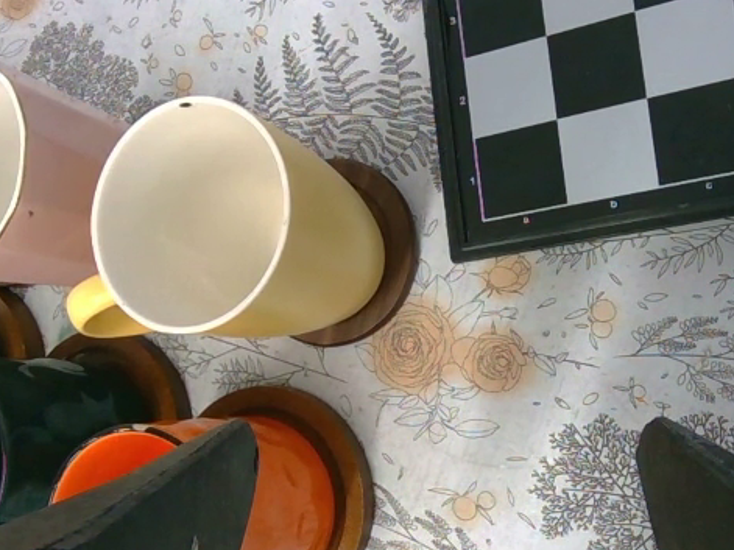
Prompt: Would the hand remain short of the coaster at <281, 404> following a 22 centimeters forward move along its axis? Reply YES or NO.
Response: NO

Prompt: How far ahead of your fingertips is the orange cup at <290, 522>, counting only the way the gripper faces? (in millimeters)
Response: 37 millimeters

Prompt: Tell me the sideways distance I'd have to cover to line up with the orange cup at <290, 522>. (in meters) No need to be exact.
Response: Left: 0.06 meters

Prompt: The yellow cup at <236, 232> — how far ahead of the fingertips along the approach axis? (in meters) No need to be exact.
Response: 0.13 meters

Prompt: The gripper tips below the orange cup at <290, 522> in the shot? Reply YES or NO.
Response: NO

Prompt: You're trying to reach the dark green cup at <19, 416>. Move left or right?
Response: Left

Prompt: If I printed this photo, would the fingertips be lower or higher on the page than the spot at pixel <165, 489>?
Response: Higher

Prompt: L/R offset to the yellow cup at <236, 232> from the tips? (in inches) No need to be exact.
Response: Left: 3 inches

